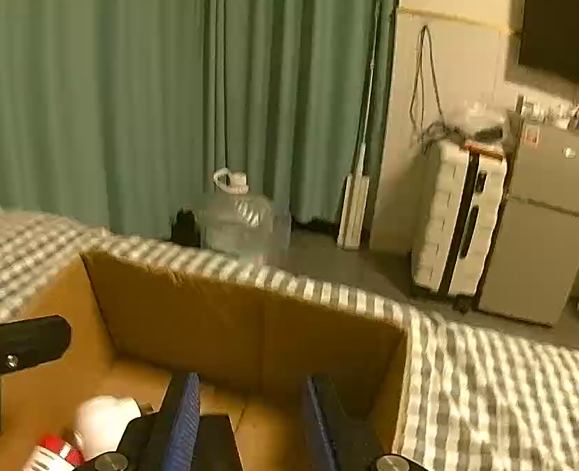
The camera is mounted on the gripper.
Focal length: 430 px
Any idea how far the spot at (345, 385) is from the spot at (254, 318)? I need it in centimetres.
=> roughly 8 centimetres
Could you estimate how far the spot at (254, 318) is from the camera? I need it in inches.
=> Roughly 10 inches from the viewpoint.
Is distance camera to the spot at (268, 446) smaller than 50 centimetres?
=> yes
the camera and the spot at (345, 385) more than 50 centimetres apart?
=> no
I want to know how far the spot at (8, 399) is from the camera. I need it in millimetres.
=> Approximately 205 millimetres.
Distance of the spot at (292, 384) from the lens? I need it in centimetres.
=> Maybe 28 centimetres.
